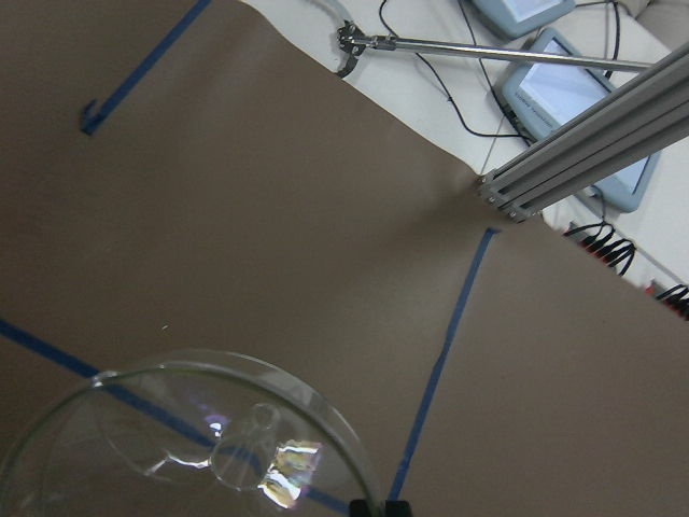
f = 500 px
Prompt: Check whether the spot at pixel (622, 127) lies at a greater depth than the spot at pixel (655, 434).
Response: nope

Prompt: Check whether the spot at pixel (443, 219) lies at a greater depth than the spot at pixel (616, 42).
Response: nope

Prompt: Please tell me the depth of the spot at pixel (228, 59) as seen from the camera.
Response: 19.9 inches

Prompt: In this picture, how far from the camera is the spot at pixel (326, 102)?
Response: 21.1 inches

